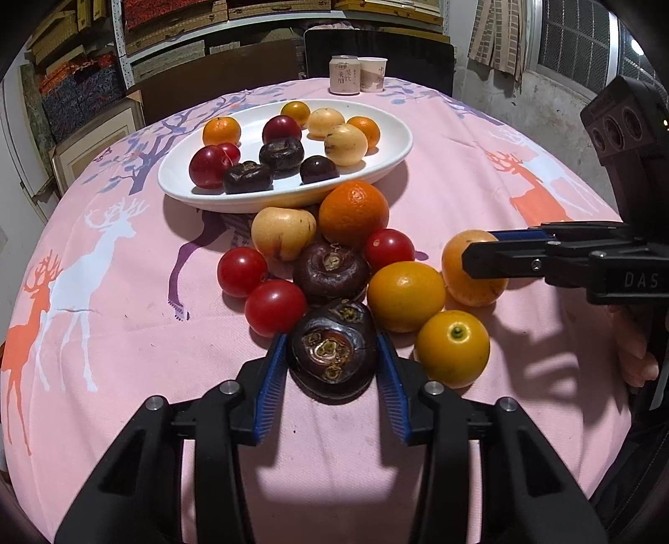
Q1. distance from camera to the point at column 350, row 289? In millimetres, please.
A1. 132

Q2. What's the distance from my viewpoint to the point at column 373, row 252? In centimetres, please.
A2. 13.9

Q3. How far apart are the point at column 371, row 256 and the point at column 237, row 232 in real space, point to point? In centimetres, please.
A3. 10.5

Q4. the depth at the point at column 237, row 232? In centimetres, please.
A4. 18.4

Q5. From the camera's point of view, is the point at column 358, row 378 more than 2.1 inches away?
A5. yep

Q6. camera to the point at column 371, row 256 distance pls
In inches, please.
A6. 5.5

